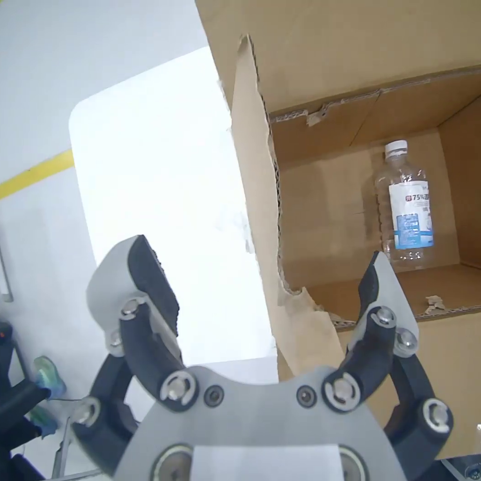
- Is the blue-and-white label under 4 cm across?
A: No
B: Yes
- A: No
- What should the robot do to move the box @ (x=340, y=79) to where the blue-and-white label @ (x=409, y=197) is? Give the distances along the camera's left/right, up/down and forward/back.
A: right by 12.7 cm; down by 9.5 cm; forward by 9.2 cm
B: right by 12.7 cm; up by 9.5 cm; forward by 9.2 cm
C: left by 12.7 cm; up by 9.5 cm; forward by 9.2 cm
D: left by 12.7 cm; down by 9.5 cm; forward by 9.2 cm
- A: right by 12.7 cm; down by 9.5 cm; forward by 9.2 cm
